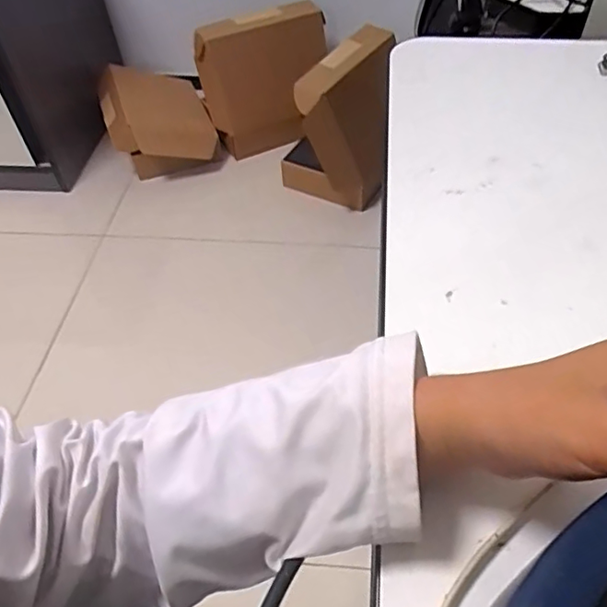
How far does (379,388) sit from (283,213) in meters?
1.313

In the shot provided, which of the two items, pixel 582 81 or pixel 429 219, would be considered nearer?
pixel 429 219

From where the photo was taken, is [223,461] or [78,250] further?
[78,250]

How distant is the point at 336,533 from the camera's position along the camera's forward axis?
0.736 feet

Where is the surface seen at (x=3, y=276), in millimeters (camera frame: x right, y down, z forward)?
(-799, -68, 1522)

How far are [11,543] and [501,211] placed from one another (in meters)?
0.346

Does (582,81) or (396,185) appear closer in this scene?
(396,185)

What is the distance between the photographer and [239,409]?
0.850ft

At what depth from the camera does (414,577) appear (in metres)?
0.235

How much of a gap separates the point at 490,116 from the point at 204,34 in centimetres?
124.5

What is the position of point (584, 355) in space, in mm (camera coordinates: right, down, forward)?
(102, 19, 201)

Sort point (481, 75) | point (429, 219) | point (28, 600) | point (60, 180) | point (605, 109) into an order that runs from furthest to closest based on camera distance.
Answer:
1. point (60, 180)
2. point (481, 75)
3. point (605, 109)
4. point (429, 219)
5. point (28, 600)

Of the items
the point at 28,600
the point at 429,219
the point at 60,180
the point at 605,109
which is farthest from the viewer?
the point at 60,180

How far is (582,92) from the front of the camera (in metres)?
0.479

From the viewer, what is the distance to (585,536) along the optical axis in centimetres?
15.9

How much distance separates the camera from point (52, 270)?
1503 mm

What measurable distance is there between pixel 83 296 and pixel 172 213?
0.318m

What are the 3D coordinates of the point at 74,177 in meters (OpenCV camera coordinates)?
(-0.644, -0.351, 1.620)

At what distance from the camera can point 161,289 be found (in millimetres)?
1471

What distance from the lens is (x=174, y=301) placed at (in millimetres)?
1472

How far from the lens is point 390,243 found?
370 millimetres

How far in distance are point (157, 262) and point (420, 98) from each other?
3.589 ft

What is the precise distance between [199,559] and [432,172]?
30.3 centimetres
